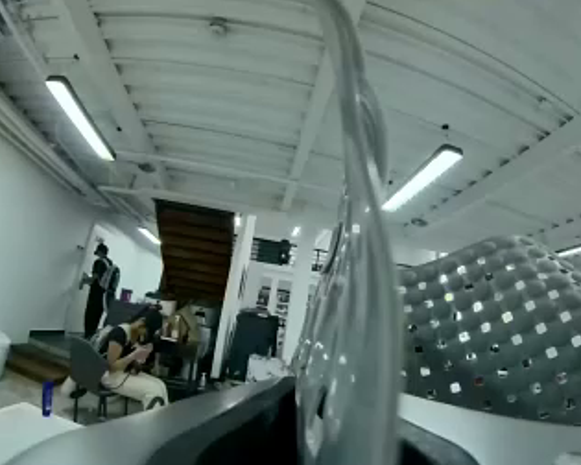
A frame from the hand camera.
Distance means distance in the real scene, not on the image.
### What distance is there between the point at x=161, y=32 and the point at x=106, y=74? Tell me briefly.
The distance is about 2.3 ft.

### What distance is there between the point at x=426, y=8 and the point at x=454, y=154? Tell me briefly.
The distance is about 3.9 ft.

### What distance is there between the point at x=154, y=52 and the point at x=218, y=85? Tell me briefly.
The distance is about 2.0 ft.

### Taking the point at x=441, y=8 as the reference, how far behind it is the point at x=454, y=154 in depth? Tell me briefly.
by 2.5 ft

